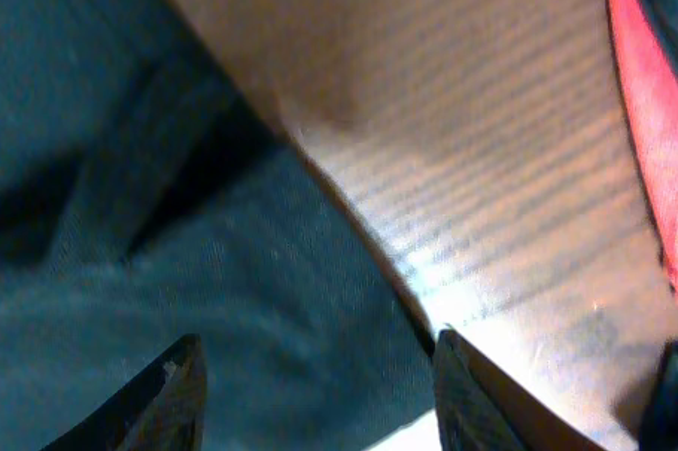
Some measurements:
Q1. In gripper coordinates, how is the fabric at [90, 219] offset from the fingertips?
A1. 2.7in to the left / 0.2in up / 2.2in forward

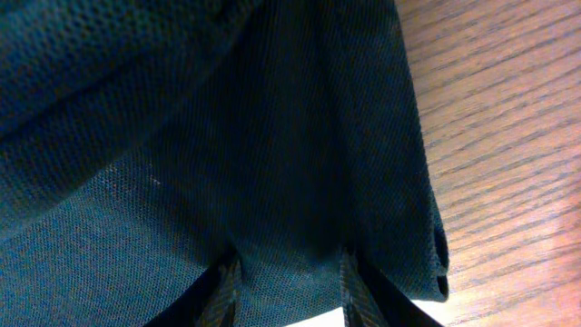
Q2. In gripper coordinates, how is the fabric at [211, 133] offset from the fingertips?
A2. 0.8in to the left / 1.8in up / 0.1in forward

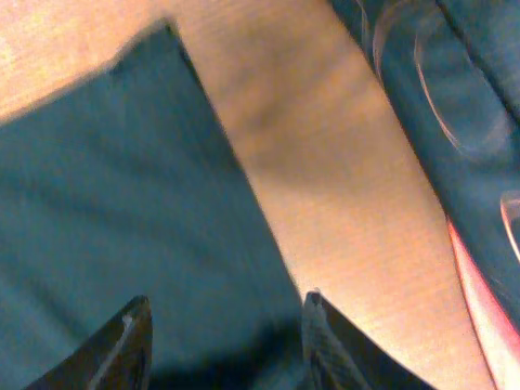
Q3. In gripper coordinates, how is the fabric at [469, 57] offset from the fingertips?
A3. 4.9in to the right / 2.4in up / 4.7in forward

